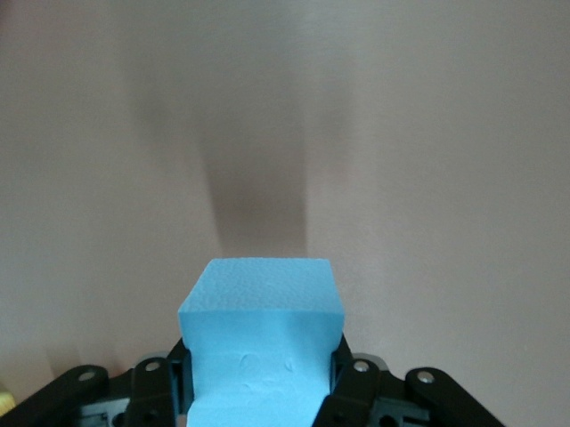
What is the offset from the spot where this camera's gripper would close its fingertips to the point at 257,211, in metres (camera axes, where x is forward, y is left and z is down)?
(0.084, 0.011, -0.066)

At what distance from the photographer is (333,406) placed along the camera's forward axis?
0.088 meters

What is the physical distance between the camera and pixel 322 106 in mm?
228

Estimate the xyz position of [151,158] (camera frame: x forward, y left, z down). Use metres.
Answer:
(0.243, 0.096, -0.041)

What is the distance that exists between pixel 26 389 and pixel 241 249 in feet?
0.780

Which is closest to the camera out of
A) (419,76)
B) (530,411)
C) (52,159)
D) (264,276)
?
(264,276)

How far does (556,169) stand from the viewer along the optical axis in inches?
8.98

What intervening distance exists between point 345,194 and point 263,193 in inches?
2.26

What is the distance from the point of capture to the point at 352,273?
25.5 centimetres

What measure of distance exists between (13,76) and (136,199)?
0.115 metres

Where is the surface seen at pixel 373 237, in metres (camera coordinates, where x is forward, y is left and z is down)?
(0.248, -0.062, 0.014)

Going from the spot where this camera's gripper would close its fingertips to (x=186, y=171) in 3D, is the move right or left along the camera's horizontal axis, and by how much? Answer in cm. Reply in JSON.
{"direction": "left", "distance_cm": 6.1}

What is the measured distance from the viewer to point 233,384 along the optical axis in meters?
0.125

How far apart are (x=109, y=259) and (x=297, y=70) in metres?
0.197

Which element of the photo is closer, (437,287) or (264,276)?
(264,276)

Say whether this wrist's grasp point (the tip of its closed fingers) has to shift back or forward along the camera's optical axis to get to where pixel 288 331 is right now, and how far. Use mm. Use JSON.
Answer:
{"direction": "back", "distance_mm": 43}

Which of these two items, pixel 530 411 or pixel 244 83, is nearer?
pixel 244 83

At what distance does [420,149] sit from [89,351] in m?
0.306

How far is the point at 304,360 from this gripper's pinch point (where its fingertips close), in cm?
4.6

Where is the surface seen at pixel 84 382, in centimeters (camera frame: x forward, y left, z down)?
(10.4, 6.2, 5.0)

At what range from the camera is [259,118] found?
9.14 inches

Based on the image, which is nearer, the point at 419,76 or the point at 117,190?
the point at 419,76

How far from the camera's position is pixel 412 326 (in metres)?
0.263

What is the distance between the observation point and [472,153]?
0.229 meters

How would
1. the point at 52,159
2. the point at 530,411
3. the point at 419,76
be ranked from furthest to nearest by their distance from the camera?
the point at 530,411 > the point at 52,159 > the point at 419,76

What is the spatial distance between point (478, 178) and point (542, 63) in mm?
78

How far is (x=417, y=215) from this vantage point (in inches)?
9.52
